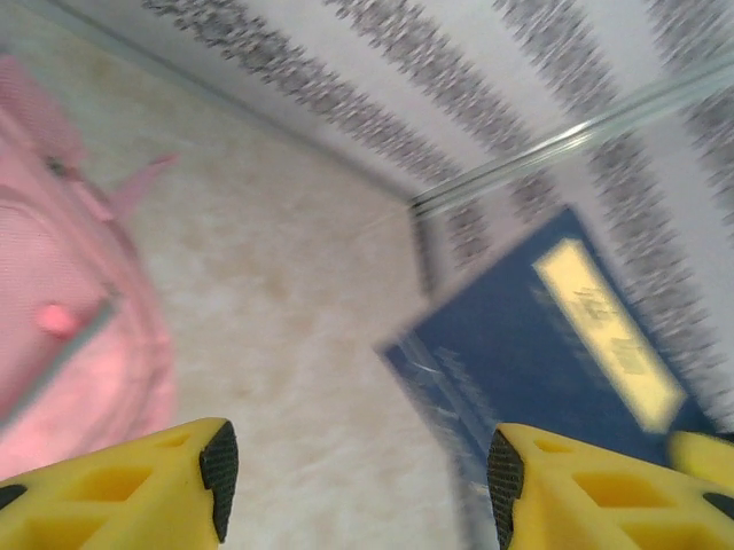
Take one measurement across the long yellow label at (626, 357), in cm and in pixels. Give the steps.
True size ≈ 9.8 cm
Edge pixels: (551, 248), (671, 422)
Apparent size = √((671 − 551)² + (422 − 248)²) = 211 px
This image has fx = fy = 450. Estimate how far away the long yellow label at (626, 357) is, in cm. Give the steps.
Distance = focal length × true size / apparent size = 450 × 9.8 / 211 = 20.9 cm
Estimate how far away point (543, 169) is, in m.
0.783
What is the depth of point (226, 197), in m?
0.521
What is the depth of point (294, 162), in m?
0.635
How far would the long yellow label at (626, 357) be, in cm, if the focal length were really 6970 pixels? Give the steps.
Distance = focal length × true size / apparent size = 6970 × 9.8 / 211 = 323.7 cm
